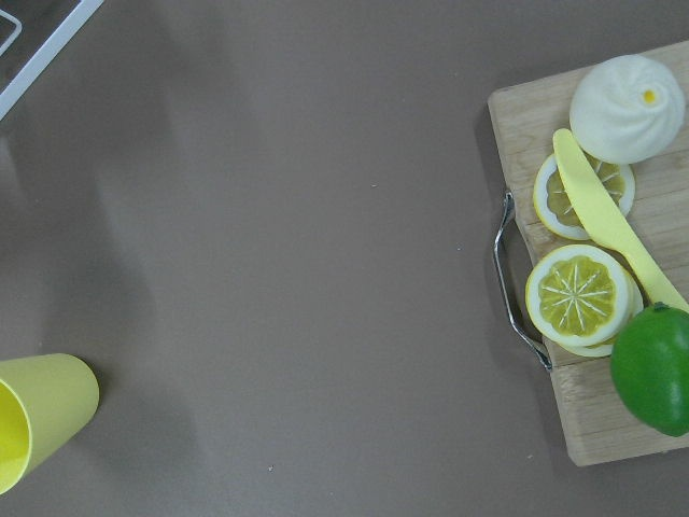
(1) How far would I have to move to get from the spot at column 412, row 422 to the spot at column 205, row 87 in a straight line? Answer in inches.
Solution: Estimated: 11 in.
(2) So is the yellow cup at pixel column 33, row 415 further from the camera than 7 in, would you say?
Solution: yes
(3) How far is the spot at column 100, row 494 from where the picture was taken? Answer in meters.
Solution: 0.36 m or so.
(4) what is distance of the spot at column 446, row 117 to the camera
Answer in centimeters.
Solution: Somewhere near 33 cm.
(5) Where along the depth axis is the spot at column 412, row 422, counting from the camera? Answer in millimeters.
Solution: Depth: 337 mm.
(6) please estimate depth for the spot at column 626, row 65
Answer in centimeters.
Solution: Estimated at 27 cm.
